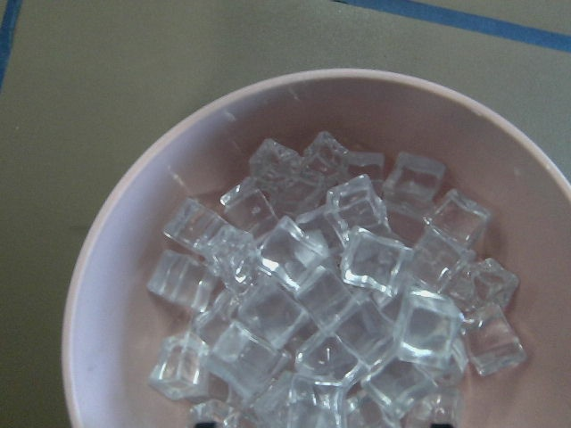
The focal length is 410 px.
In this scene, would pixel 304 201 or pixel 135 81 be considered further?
pixel 135 81

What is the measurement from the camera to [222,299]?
195mm

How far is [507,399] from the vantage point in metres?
0.188

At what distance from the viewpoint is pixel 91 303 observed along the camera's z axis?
15.5cm

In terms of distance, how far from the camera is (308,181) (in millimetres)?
199

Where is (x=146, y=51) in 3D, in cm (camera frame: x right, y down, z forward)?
(-8.4, -9.7, 24.8)

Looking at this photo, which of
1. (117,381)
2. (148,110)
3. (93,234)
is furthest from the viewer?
(148,110)

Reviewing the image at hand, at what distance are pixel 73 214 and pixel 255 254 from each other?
0.127m

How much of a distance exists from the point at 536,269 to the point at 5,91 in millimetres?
302

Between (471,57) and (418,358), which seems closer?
(418,358)

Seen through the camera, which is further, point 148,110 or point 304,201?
point 148,110

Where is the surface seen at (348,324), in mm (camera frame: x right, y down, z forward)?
(28, 50, 184)

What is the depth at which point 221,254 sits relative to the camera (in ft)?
0.628

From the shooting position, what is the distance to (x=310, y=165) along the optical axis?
0.654 ft

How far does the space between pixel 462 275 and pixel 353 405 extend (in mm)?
77

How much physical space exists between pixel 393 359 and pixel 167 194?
0.124m

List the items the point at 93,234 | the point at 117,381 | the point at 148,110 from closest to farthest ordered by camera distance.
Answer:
the point at 93,234, the point at 117,381, the point at 148,110

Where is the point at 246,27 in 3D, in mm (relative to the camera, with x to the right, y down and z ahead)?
(-24, -112, 249)

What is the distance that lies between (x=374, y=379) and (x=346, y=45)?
18.8 centimetres

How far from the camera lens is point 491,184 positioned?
7.06 inches

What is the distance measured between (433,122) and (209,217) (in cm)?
10.7

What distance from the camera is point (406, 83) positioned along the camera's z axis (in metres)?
0.150

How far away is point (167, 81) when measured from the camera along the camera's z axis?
0.248 m
